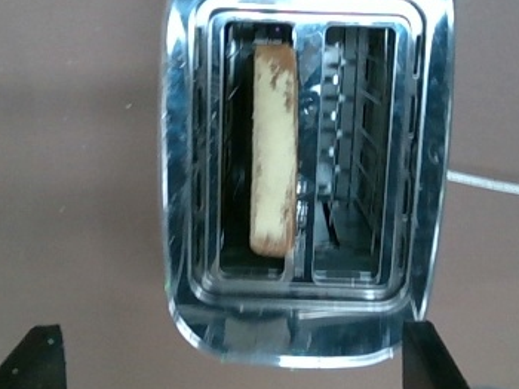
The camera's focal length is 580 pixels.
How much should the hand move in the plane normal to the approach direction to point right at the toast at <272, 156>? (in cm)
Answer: The alignment correction needed for the toast at <272, 156> in the gripper's own frame is 1.2 cm to the right and 3.3 cm up.
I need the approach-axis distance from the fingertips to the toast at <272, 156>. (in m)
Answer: Around 0.105 m forward.
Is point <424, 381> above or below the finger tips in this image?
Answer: In the image, point <424, 381> is below the finger tips.
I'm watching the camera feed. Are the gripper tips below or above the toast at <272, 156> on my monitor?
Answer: The gripper tips appear below the toast at <272, 156> in the image.
